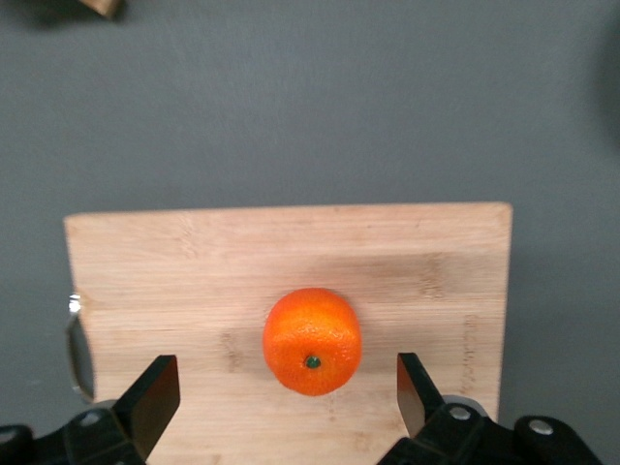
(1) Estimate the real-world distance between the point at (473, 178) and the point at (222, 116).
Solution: 8 in
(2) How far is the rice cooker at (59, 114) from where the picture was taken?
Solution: I can't answer that: there isn't a rice cooker in the photo.
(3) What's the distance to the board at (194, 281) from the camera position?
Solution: 11 in
